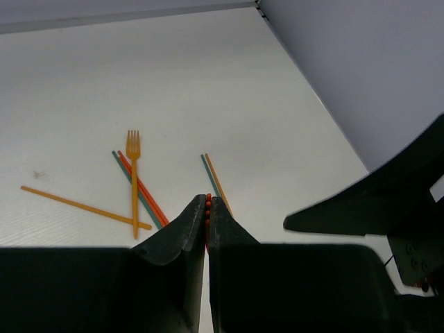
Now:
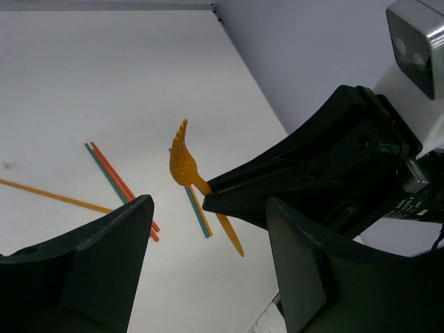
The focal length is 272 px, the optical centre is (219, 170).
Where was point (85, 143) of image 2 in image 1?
[112, 151]
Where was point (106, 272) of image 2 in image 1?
on the gripper
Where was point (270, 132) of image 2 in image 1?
[321, 134]
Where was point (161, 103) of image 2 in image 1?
[194, 108]
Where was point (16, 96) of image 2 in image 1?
[51, 107]
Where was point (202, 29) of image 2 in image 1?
[244, 27]
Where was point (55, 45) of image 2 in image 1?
[90, 57]
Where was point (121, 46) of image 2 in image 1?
[155, 52]
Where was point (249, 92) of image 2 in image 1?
[296, 91]
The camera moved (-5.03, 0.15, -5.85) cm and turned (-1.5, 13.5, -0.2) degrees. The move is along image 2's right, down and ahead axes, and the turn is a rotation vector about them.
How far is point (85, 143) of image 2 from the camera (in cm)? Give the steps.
Match in image 1: (112, 151)
Lens distortion: small
With the camera's turn undone = (112, 151) rotated by (1.5, -13.5, 0.2) degrees = (28, 140)
Parallax in x = 28 - 85 = -57 px
Pixels from centre = 28 - 219 = -191 px
Depth = (focal length × move right - pixels from centre × move ahead) / parallax = (272 × (-5.03) - (-191) × (-5.85)) / (-57) = (-1368.16 - 1117.35) / (-57) = -2485.51 / (-57) = 43.6 cm
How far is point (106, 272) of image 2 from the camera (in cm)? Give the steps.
Match in image 1: it moves with the camera, so can't triangulate
Depth ≈ 9.0 cm
